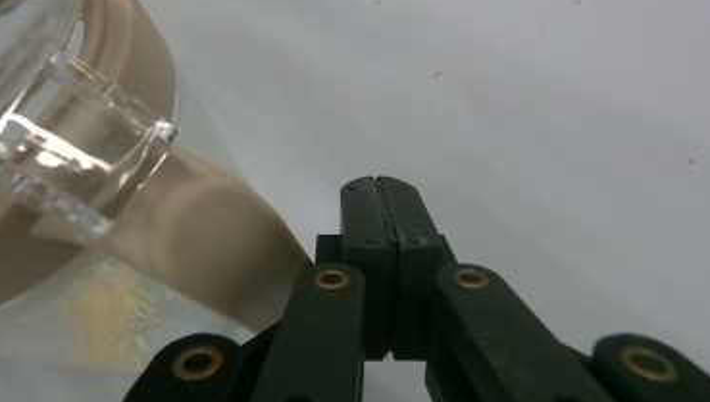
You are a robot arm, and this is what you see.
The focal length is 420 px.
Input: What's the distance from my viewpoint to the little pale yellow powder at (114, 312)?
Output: I'd estimate 5.7 in.
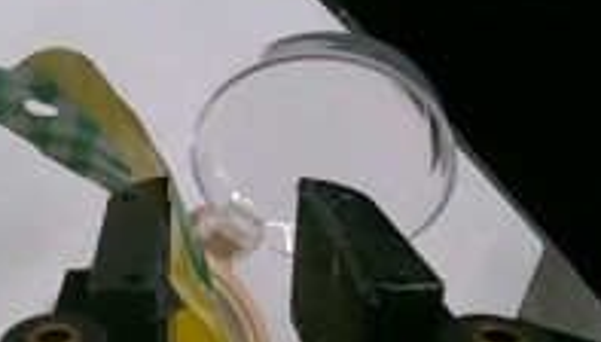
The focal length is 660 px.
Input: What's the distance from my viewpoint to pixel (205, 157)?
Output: I'd estimate 8.4 in.
